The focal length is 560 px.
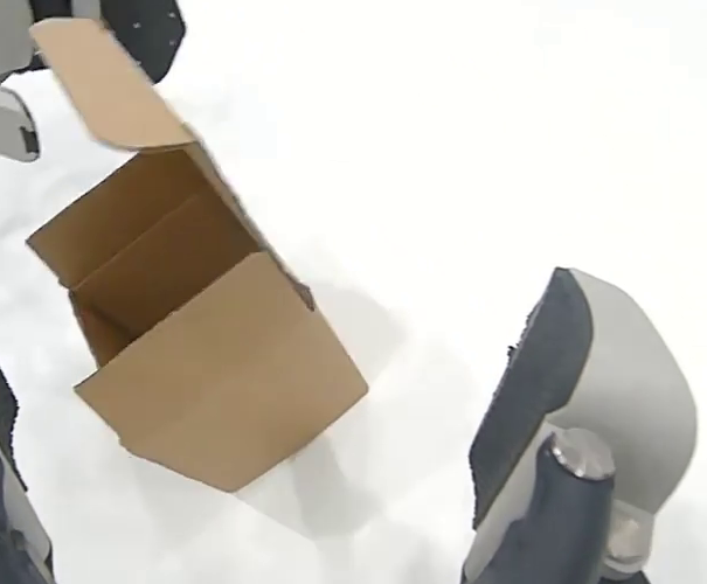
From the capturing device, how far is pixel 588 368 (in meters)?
0.084

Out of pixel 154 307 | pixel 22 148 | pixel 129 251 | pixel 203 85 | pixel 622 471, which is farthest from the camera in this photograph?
pixel 203 85

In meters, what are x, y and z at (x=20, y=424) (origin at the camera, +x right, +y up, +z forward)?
(-0.190, -0.080, 0.301)

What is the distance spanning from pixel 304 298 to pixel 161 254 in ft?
0.251

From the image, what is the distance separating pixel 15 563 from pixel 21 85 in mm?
527

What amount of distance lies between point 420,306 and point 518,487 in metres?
0.192

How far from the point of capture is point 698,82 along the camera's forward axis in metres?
0.287

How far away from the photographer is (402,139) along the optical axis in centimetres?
32.1

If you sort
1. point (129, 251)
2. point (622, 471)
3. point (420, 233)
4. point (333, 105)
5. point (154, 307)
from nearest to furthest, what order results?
point (622, 471), point (129, 251), point (154, 307), point (420, 233), point (333, 105)

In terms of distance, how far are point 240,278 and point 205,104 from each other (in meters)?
0.258

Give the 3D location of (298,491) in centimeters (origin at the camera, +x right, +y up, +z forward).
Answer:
(-2.6, -8.9, 24.8)

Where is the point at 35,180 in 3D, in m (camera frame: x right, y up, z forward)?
(-0.245, 0.078, 0.399)

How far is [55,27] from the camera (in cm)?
14.9

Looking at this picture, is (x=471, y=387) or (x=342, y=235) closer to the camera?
(x=471, y=387)

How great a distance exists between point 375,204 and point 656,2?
0.632ft

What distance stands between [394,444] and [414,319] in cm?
5.7

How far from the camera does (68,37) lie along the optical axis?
14.5 cm

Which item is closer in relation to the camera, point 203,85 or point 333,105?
point 333,105

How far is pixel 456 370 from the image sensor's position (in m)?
0.255

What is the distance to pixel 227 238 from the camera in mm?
241

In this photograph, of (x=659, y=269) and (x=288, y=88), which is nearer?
(x=659, y=269)

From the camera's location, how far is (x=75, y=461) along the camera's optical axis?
0.281m

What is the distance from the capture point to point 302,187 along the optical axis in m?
0.324
